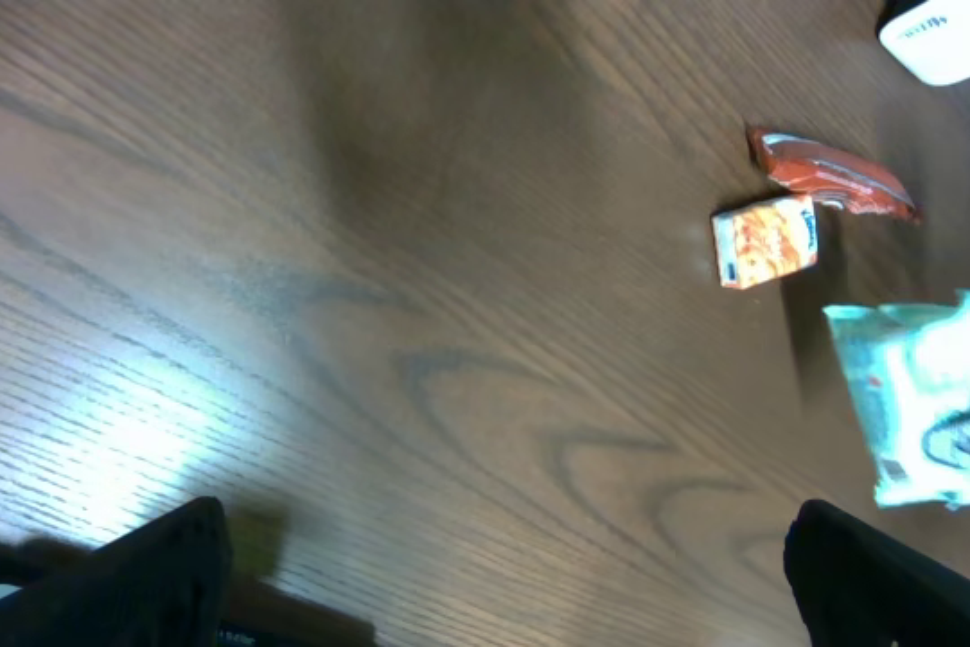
**Question:** is the mint-green pack on the gripper's right side
**Answer:** yep

**Question:** How far is the mint-green pack beyond where the jaws currently end, along the gripper axis? Roughly is fine.
**Answer:** 8 inches

**Question:** Along the gripper's axis, how far is the crinkled red packet ahead of the jaws? Roughly is fine.
**Answer:** 14 inches

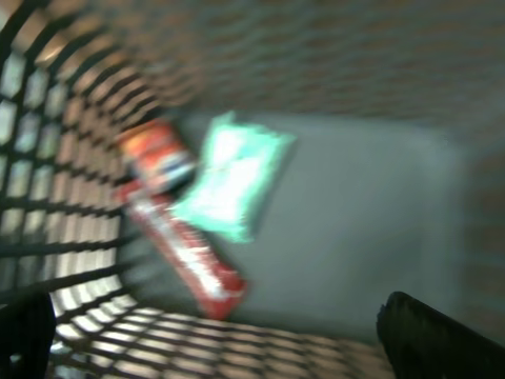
**Question:** is the mint-green pack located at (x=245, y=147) on the gripper's right side
**Answer:** yep

**Question:** How far is the crinkled red packet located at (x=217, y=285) beyond where the jaws currently end, along the gripper axis? Roughly is fine.
**Answer:** 8 inches

**Question:** Along the gripper's axis, how far is the mint-green pack ahead of the jaws? Roughly is fine.
**Answer:** 11 inches

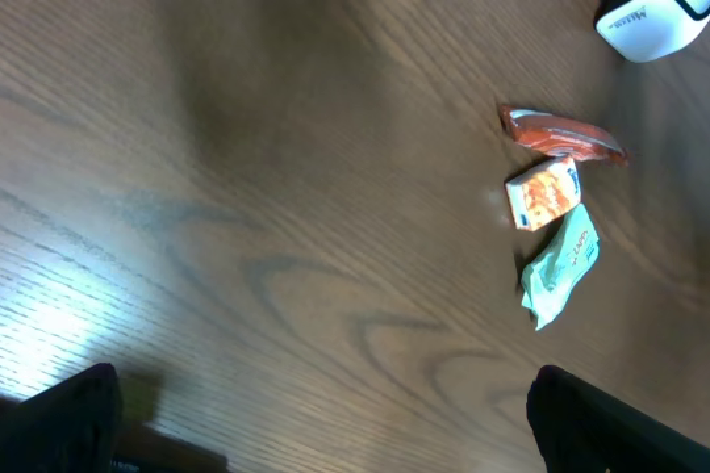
**Question:** is the mint-green pack on the gripper's right side
**Answer:** yep

**Question:** How far is the mint-green pack beyond where the jaws currently end, along the gripper axis? Roughly is fine.
**Answer:** 13 inches

**Question:** Along the gripper's axis, how far is the crinkled red packet ahead of the jaws? Roughly is fine.
**Answer:** 14 inches

